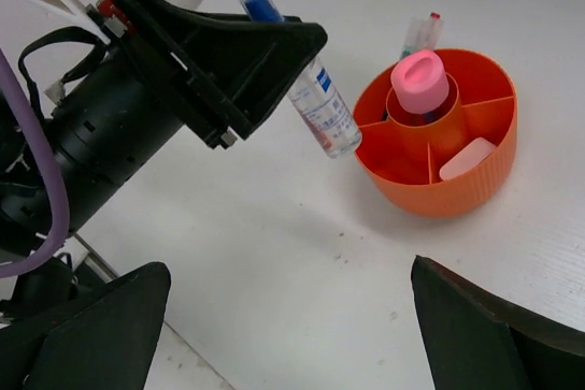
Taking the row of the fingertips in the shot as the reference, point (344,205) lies above it.
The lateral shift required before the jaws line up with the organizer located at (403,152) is 0.104 metres right.
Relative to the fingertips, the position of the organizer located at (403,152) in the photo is higher.
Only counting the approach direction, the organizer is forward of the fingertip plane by 0.232 metres.
